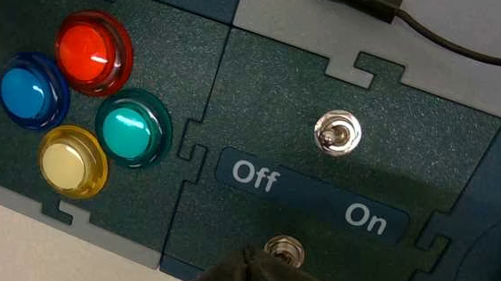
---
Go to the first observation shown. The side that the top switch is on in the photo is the right.
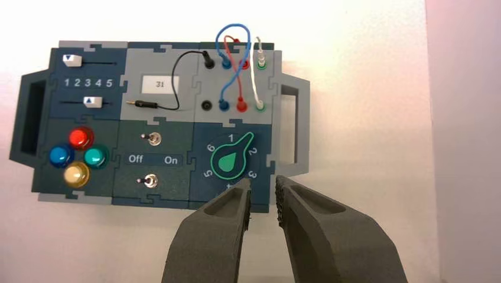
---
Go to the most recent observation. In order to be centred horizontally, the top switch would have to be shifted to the right.
